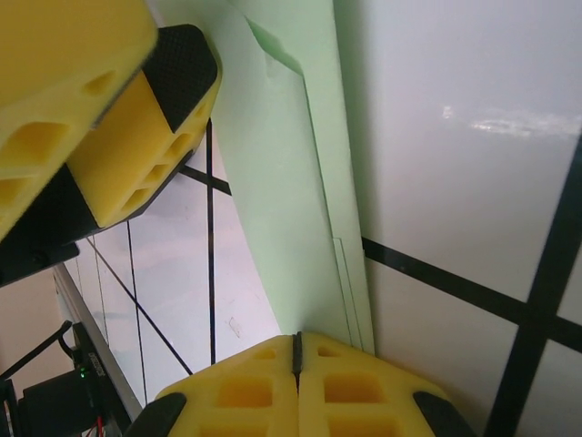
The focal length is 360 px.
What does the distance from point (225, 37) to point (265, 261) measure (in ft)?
0.201

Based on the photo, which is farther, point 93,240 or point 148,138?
point 93,240

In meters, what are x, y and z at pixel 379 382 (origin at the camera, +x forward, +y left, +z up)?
(0.067, -0.017, -0.030)

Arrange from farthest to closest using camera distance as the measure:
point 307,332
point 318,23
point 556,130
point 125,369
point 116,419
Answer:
point 116,419, point 125,369, point 307,332, point 318,23, point 556,130

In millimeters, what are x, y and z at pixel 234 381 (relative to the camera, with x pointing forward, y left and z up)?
(70, 11, -31)

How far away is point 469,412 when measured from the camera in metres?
0.065

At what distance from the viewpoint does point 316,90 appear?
0.075 m

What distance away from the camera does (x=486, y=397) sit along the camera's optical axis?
0.062 m

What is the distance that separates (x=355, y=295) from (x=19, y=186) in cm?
6.9

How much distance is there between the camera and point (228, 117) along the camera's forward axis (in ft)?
0.335

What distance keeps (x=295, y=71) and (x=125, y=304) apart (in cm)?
22.9

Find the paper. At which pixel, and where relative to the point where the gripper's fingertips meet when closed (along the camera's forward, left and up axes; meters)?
(291, 182), offset (-0.005, 0.002, 0.044)

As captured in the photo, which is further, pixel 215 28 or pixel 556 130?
pixel 215 28

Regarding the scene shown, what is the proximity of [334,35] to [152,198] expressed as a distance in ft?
0.294

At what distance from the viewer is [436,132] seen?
60 millimetres

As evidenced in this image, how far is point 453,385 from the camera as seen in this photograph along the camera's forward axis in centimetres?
6.6

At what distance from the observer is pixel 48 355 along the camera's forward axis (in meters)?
0.638

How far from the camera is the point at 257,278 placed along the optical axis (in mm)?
111
